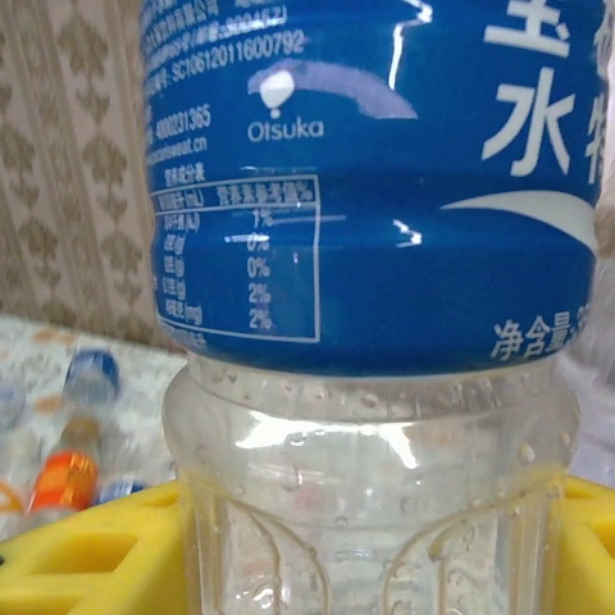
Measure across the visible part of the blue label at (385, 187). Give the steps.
True size ≈ 6.5 cm
Endpoints: (150, 187), (598, 187)
Apparent size = 598 - 150 = 448 px
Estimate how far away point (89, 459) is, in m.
0.543
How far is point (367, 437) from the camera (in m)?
0.062
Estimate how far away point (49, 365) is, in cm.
74.2
